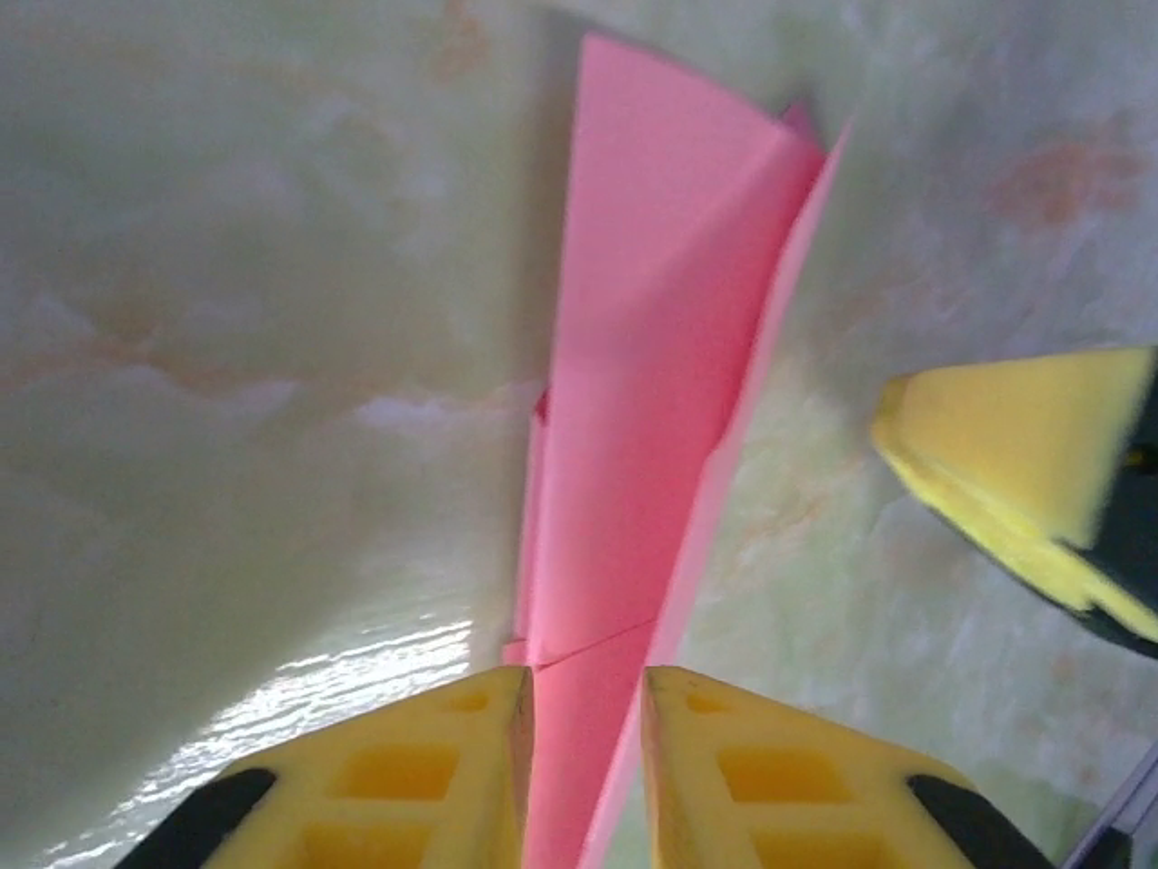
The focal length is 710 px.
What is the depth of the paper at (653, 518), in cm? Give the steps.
Actual size ≈ 15.4 cm
Edges: (611, 833), (713, 85)
Apparent size = √((713 − 611)² + (833 − 85)²) = 755 px
Depth = focal length × actual size / apparent size = 710 × 15.4 / 755 = 14.5 cm
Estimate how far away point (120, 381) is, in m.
0.086
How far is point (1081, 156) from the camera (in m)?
0.263
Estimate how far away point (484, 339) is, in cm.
11.6
